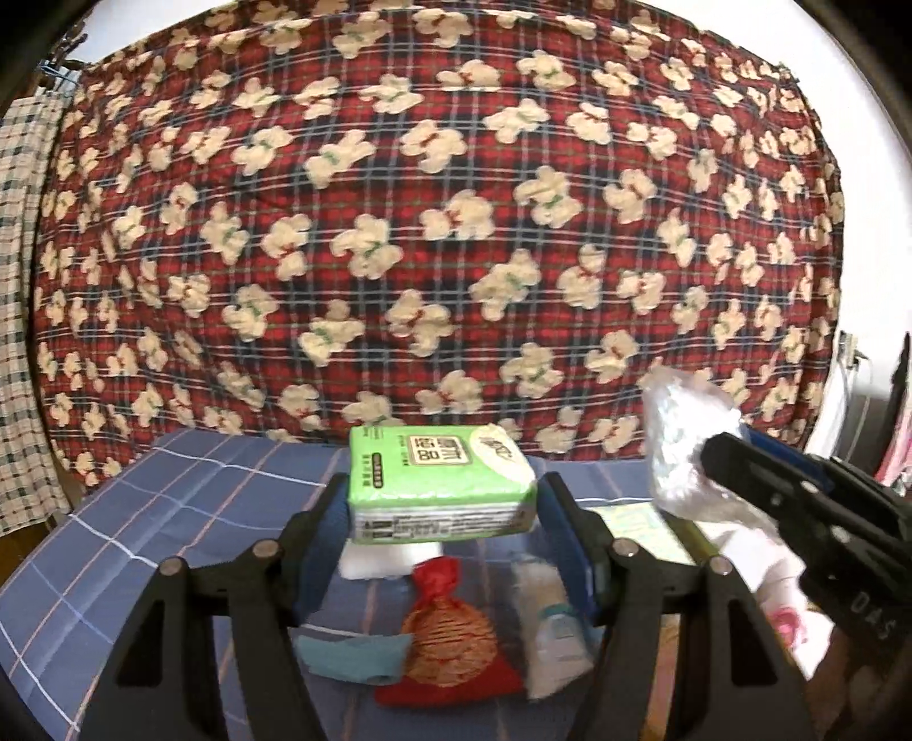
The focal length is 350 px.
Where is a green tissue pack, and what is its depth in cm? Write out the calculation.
Location: (439, 485)
Endpoints: (348, 486), (535, 482)
Span in the image = sqrt((535 - 348)^2 + (486 - 482)^2) = 187 px
Physical span: about 6.3 cm
Depth = focal length * physical span / span in the image = 350 * 6.3 / 187 = 11.8 cm
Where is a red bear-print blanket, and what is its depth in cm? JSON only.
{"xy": [456, 228], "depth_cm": 34.5}
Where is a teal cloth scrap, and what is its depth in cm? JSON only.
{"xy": [354, 656], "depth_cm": 14.7}
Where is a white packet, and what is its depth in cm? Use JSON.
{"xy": [550, 627], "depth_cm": 16.9}
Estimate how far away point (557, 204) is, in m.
0.337
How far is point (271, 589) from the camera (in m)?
0.063
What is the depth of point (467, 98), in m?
0.309
